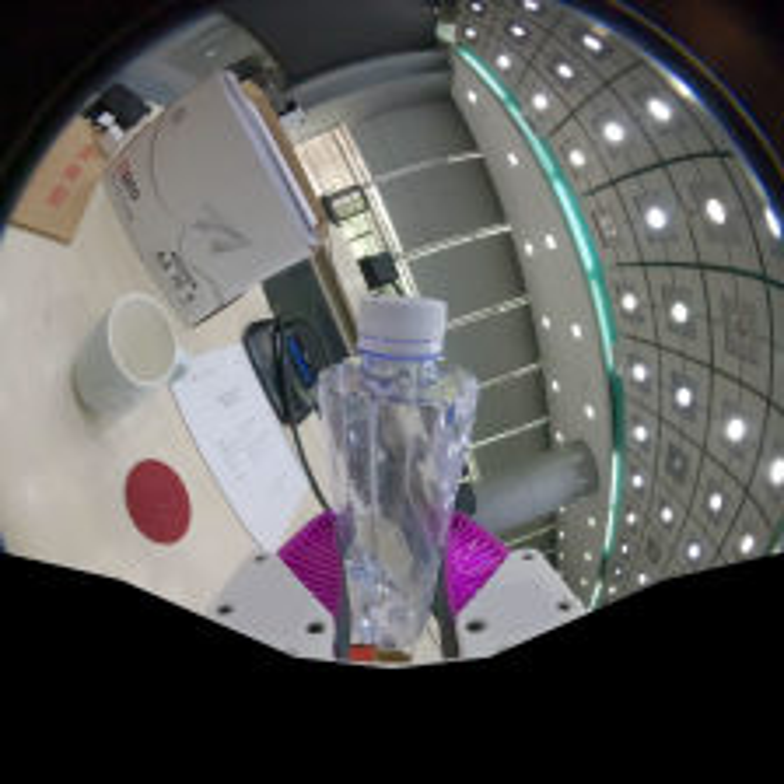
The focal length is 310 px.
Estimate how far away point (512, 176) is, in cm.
333.7
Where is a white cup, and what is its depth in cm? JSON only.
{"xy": [138, 351], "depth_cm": 21.2}
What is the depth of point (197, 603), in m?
0.208
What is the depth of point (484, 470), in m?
6.807
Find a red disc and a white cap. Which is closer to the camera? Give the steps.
Red disc: pixel (155, 498), depth: about 22.7 cm
White cap: pixel (386, 323), depth: about 8.9 cm
Depths: 8.9 < 22.7
Closer to the camera: white cap
